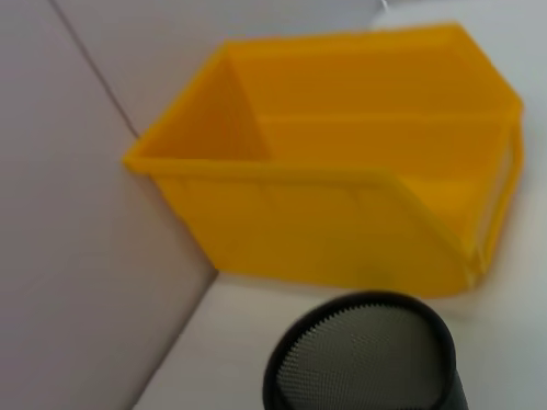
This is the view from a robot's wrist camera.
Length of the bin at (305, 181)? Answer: 25.5 centimetres
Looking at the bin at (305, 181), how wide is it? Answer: 17.0 centimetres
